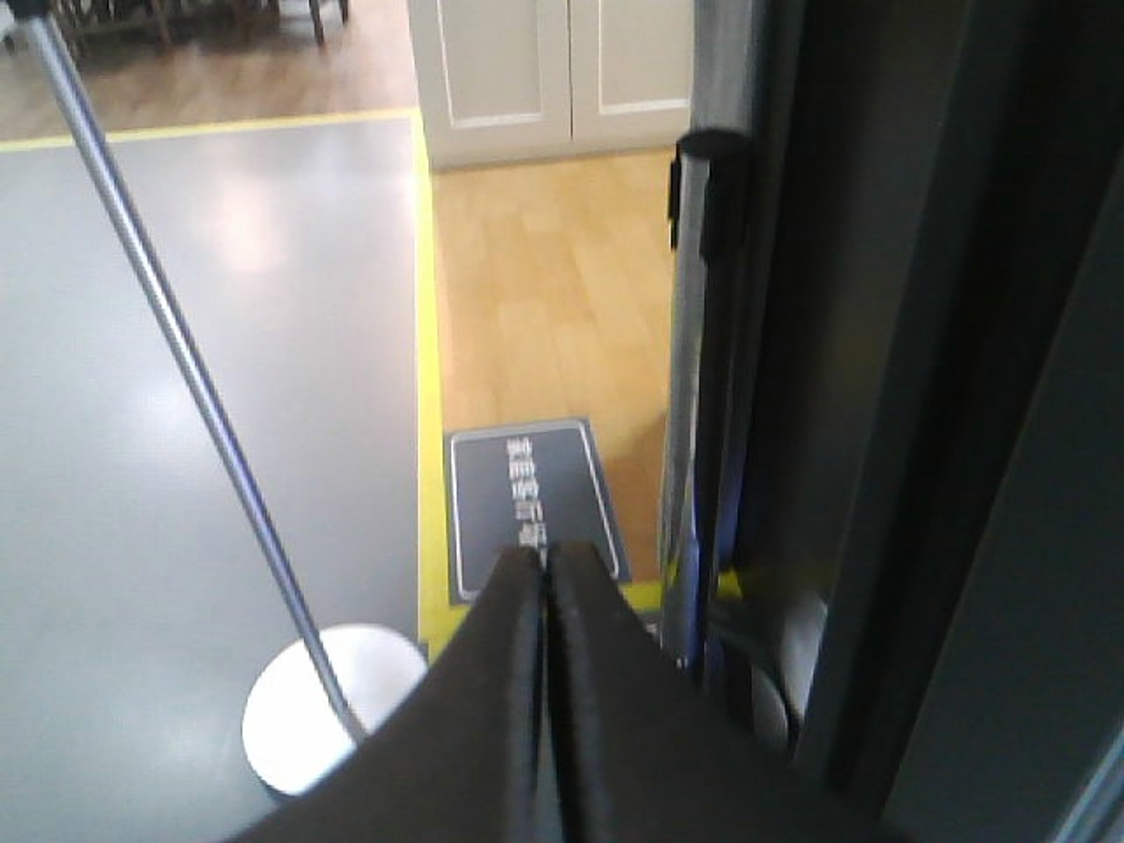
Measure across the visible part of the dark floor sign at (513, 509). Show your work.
Real size ≈ 29.8 cm
Edges: (450, 518), (609, 497)
Size in the image = sqrt((609 - 450)^2 + (518 - 497)^2) = 160 px
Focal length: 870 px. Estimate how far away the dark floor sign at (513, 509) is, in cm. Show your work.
Distance from the camera = focal length * real size / size in the image = 870 * 29.8 / 160 = 162.0 cm
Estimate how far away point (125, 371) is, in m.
2.06
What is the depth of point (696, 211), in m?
0.79
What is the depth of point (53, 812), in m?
1.21
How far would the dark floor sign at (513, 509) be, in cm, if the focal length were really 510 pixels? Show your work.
Distance from the camera = focal length * real size / size in the image = 510 * 29.8 / 160 = 95.0 cm
